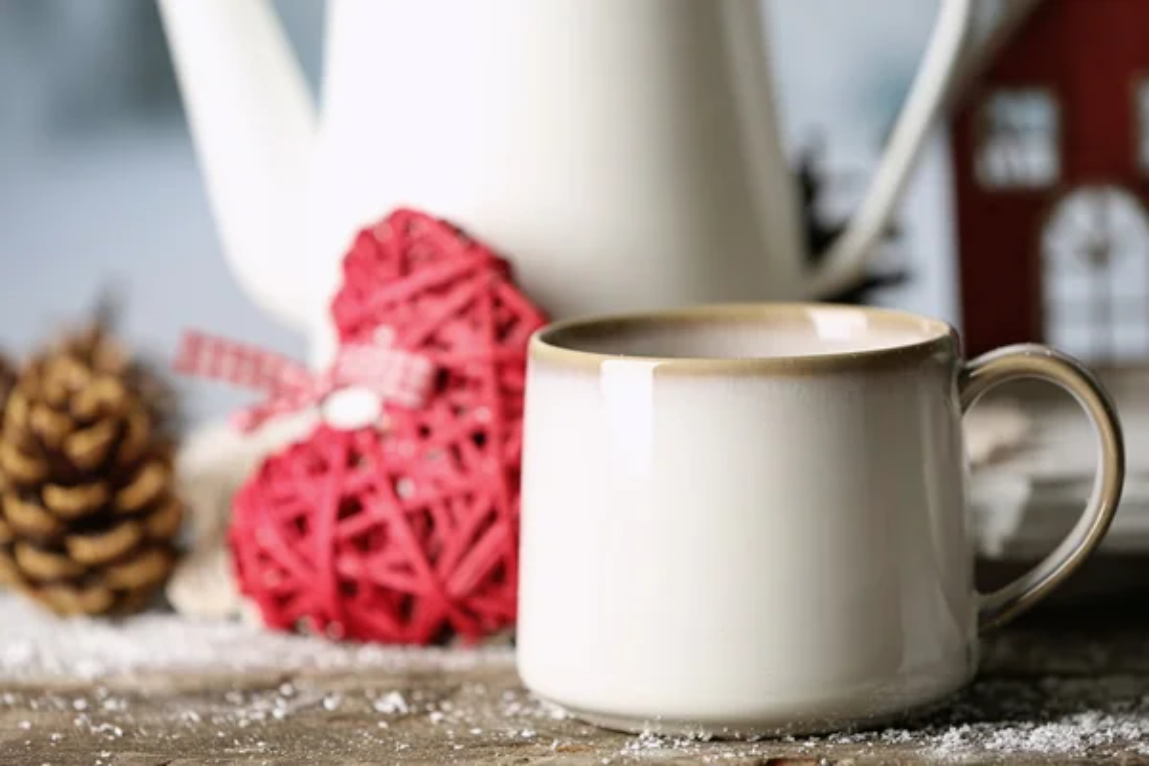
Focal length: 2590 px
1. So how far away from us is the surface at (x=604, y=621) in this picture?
approx. 49.8 centimetres
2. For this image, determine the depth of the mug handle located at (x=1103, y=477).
approx. 51.1 centimetres
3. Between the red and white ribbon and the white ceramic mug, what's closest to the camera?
the white ceramic mug
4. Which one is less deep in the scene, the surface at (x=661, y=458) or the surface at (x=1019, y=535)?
the surface at (x=661, y=458)
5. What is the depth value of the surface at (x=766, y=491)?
approx. 48.6 centimetres
